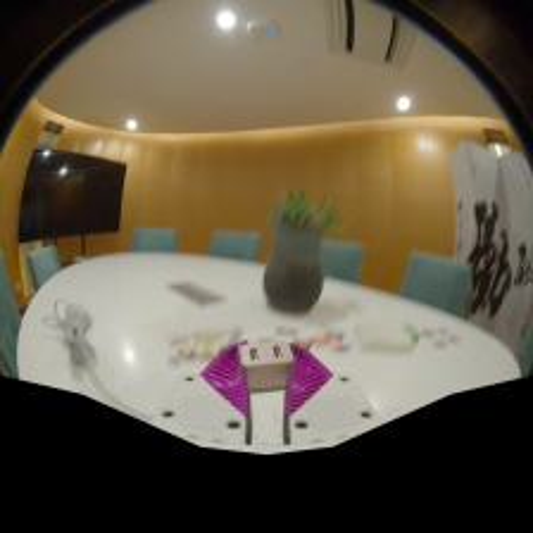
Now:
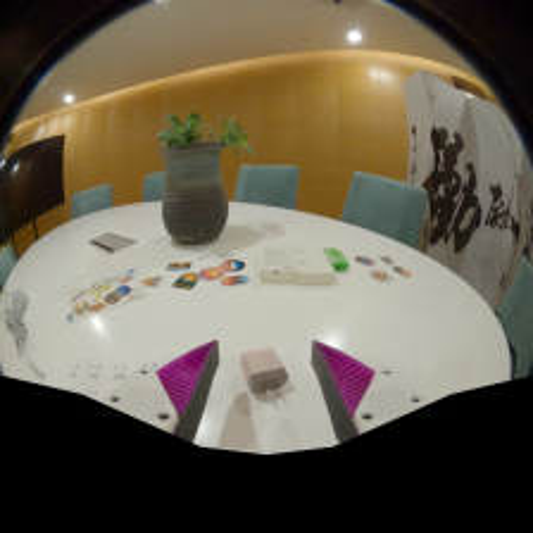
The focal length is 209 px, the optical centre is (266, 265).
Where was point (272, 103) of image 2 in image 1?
[333, 174]
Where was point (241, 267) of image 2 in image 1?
[342, 337]
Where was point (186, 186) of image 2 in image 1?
[297, 261]
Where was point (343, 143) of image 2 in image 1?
[397, 219]
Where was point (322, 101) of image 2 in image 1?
[379, 174]
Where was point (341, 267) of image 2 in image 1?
[415, 339]
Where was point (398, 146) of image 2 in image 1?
[445, 219]
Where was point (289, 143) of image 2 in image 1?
[347, 217]
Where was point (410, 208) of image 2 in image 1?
[457, 283]
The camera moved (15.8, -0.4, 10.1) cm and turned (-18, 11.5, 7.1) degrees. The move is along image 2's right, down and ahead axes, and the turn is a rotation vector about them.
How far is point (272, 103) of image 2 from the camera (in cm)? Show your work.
Match in image 1: (333, 174)
Lens distortion: too large to triangulate
Depth by eye ≈ 207.8 cm
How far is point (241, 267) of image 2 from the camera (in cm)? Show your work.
Match in image 1: (342, 337)
Lens distortion: too large to triangulate
Depth by eye ≈ 45.7 cm
